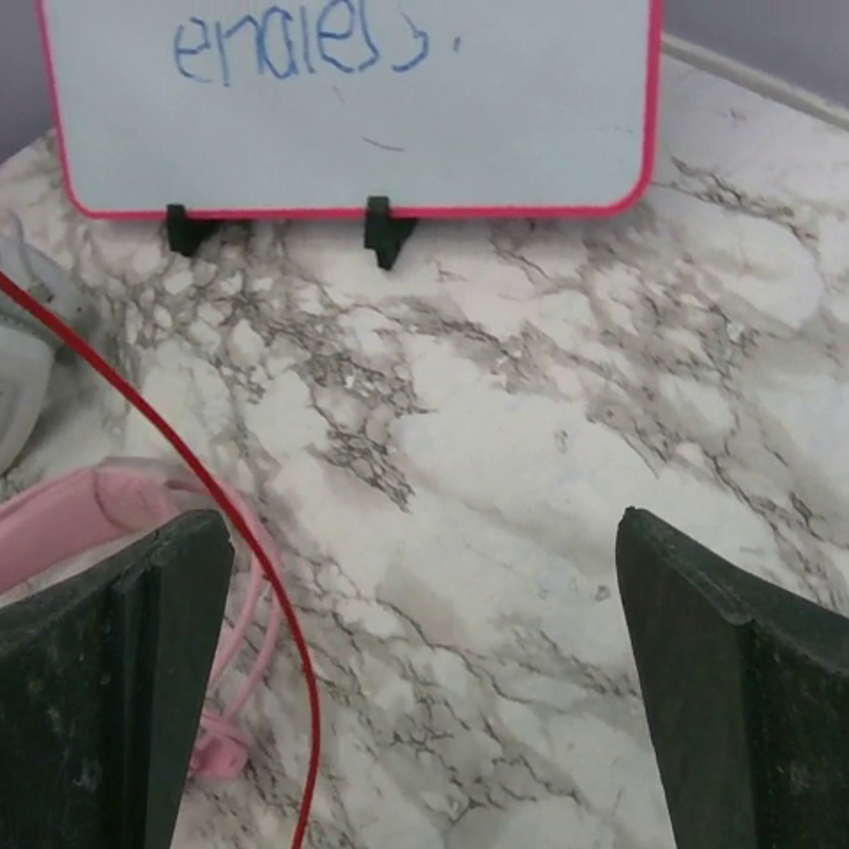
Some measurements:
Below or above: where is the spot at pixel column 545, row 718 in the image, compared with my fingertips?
Below.

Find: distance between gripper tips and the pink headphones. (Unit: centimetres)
28.7 centimetres.

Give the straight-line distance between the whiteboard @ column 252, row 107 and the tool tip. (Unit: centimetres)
40.7 centimetres.

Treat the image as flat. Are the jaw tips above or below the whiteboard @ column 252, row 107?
Below.

